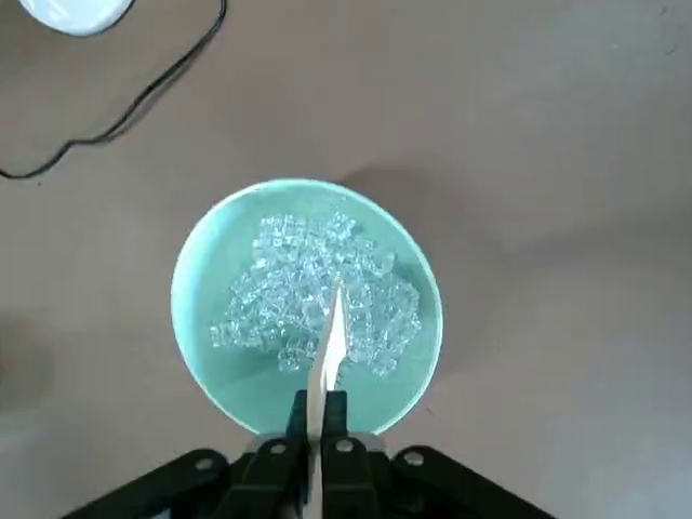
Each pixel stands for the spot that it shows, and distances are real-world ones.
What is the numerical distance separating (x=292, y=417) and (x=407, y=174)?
0.878 ft

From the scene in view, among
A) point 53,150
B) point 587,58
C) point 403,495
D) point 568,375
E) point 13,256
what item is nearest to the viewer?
point 403,495

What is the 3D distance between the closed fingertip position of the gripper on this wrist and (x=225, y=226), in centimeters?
19.3

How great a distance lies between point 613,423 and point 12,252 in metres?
0.62

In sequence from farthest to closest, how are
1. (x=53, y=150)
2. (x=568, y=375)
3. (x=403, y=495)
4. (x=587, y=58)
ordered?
(x=53, y=150)
(x=568, y=375)
(x=587, y=58)
(x=403, y=495)

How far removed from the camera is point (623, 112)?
1.035 ft

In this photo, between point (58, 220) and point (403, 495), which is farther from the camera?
point (58, 220)

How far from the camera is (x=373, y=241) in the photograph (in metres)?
0.34

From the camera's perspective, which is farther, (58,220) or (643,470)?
(58,220)

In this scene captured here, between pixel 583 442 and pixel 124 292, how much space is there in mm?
466

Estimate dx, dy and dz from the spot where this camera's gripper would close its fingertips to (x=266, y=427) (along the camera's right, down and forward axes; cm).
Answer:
(-5.3, 7.2, 16.2)

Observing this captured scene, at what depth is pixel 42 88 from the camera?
40.6cm

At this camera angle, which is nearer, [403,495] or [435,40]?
[403,495]

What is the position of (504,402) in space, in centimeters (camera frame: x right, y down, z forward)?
(14.3, 12.9, 37.9)

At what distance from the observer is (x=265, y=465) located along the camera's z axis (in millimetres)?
100

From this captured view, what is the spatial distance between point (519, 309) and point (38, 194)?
48.8 cm

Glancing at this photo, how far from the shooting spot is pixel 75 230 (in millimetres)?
432

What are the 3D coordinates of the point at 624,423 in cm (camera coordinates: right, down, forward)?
(24.1, 14.1, 36.1)

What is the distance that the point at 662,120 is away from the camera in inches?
12.25

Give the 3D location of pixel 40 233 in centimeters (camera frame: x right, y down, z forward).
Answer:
(-32.6, -3.0, 44.0)

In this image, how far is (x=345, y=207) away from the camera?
1.004 feet

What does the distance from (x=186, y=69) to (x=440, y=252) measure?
280mm

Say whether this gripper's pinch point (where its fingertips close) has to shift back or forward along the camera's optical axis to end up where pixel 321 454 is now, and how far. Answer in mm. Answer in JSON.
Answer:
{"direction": "back", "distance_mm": 41}

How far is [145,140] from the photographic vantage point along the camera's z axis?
0.40 m

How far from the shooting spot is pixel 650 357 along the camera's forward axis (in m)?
0.35

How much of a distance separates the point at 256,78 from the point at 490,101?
19.9 cm

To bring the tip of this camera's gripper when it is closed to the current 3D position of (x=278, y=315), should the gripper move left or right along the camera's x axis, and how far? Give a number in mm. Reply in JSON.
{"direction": "left", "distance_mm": 50}
